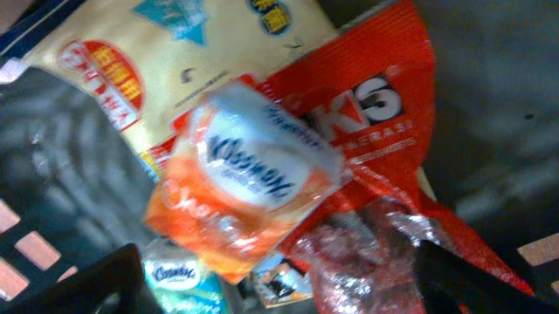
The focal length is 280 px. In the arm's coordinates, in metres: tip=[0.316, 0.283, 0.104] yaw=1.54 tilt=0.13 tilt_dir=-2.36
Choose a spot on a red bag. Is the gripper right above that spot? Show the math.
Red bag: at (384, 114)
Spot straight below the gripper: (281, 233)
Error right in the image ≈ 0.038 m
Error up in the image ≈ 0.042 m
Image right, in the arm's axes = (cos(yaw), sin(yaw)) = (cos(1.54), sin(1.54)) = (0.031, 1.000)
Image up, in the arm's axes = (-sin(yaw), cos(yaw)) = (-1.000, 0.031)
Move = error right · image right + error up · image up = 0.038 · (0.031, 1.000) + 0.042 · (-1.000, 0.031) = (-0.041, 0.039) m
Goal = tip + move = (0.316, 0.283) + (-0.041, 0.039) = (0.275, 0.322) m
Distance to move = √((-0.041)² + 0.039²) = 0.057 m
Lined up (within 0.02 m)? 0.057 ≥ 0.02, so no
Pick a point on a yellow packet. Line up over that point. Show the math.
Yellow packet: at (158, 52)
Spot straight below the gripper: (281, 233)
Error right in the image ≈ -0.054 m
Error up in the image ≈ 0.064 m
Image right, in the arm's axes = (cos(yaw), sin(yaw)) = (cos(1.54), sin(1.54)) = (0.031, 1.000)
Image up, in the arm's axes = (-sin(yaw), cos(yaw)) = (-1.000, 0.031)
Move = error right · image right + error up · image up = -0.054 · (0.031, 1.000) + 0.064 · (-1.000, 0.031) = (-0.066, -0.052) m
Goal = tip + move = (0.316, 0.283) + (-0.066, -0.052) = (0.250, 0.231) m
Distance to move = √((-0.066)² + (-0.052)²) = 0.084 m
Lined up to begin with (within 0.02 m)? 0.084 ≥ 0.02, so no
